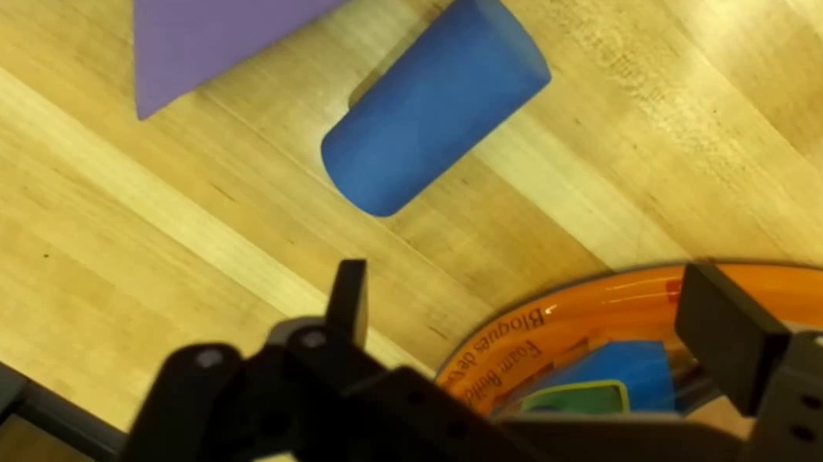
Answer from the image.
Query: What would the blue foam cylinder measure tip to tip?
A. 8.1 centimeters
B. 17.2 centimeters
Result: A.
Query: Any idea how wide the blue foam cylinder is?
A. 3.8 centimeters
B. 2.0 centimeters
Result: A.
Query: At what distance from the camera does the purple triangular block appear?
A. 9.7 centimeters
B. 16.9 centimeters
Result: B.
